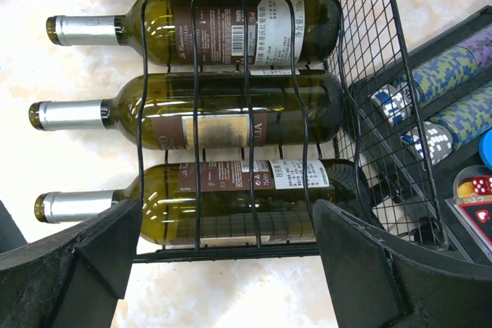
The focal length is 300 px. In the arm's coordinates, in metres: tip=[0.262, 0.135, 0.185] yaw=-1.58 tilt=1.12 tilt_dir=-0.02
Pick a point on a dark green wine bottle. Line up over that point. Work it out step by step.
Dark green wine bottle: pixel (169, 205)
Where the gripper would land: (222, 220)
Gap right in the image ≈ -0.045 m
Gap up in the image ≈ 0.012 m
Image right, in the arm's axes = (cos(yaw), sin(yaw)) = (cos(-1.58), sin(-1.58)) = (-0.009, -1.000)
Image up, in the arm's axes = (-sin(yaw), cos(yaw)) = (1.000, -0.009)
Move = gap right · image right + gap up · image up = -0.045 · (-0.009, -1.000) + 0.012 · (1.000, -0.009) = (0.012, 0.045) m
Target = tip + move = (0.262, 0.135) + (0.012, 0.045) = (0.274, 0.180) m
Distance to move = √(0.012² + 0.045²) = 0.047 m
Lined up before moving (within 0.02 m)? 0.047 ≥ 0.02, so no
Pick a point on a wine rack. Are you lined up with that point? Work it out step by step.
Wine rack: pixel (395, 187)
Where the gripper would land: (222, 220)
Gap right in the image ≈ 0.168 m
Gap up in the image ≈ 0.034 m
Image right, in the arm's axes = (cos(yaw), sin(yaw)) = (cos(-1.58), sin(-1.58)) = (-0.009, -1.000)
Image up, in the arm's axes = (-sin(yaw), cos(yaw)) = (1.000, -0.009)
Move = gap right · image right + gap up · image up = 0.168 · (-0.009, -1.000) + 0.034 · (1.000, -0.009) = (0.032, -0.168) m
Target = tip + move = (0.262, 0.135) + (0.032, -0.168) = (0.294, -0.033) m
Distance to move = √(0.032² + (-0.168)²) = 0.171 m
Lined up (within 0.02 m)? 0.171 ≥ 0.02, so no
